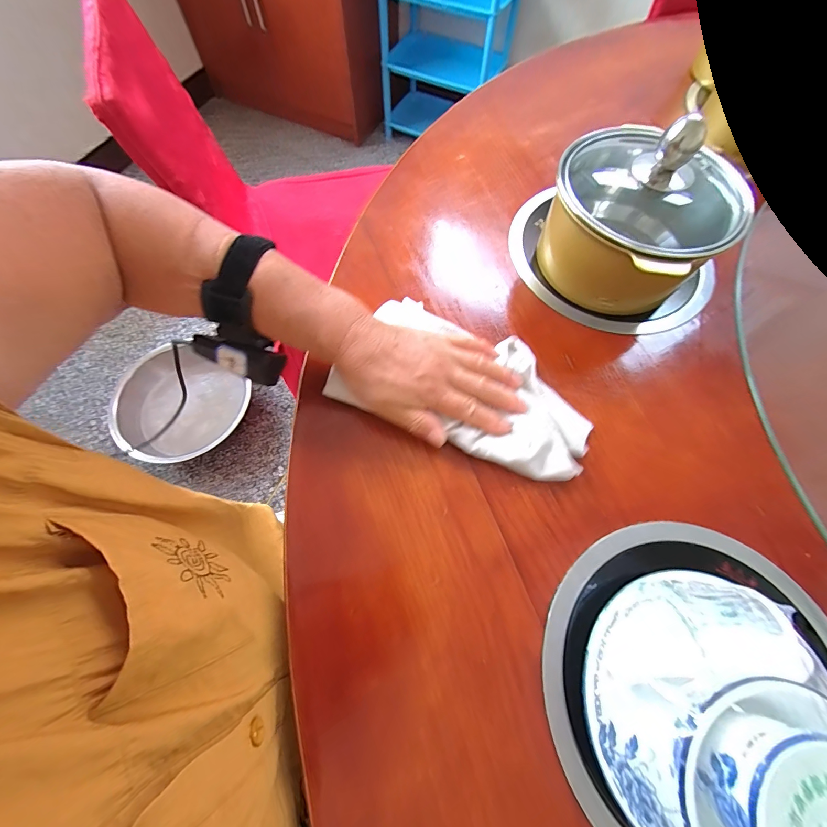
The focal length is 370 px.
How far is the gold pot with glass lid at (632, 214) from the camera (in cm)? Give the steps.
Edge pixels: (545, 280), (721, 154)
Real span ≈ 20.0 cm
Span in the image = √((721 − 545)² + (280 − 154)²) = 216 px
Distance from the camera = focal length × real span ÷ span in the image = 370 × 20.0 ÷ 216 = 34.3 cm
